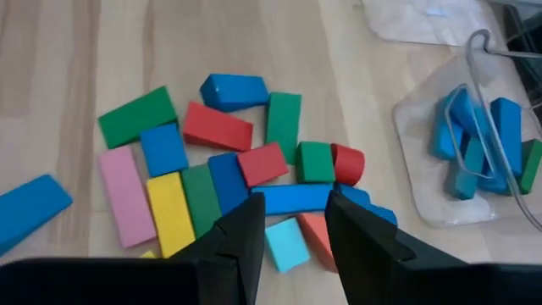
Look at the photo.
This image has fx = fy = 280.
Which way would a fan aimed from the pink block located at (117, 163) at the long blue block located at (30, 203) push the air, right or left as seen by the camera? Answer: Left
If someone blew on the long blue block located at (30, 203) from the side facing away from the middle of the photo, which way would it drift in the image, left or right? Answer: Right
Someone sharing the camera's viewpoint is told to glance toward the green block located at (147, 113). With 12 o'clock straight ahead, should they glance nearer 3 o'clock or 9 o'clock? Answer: 9 o'clock
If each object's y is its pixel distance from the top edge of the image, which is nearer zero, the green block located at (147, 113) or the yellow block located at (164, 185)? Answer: The green block
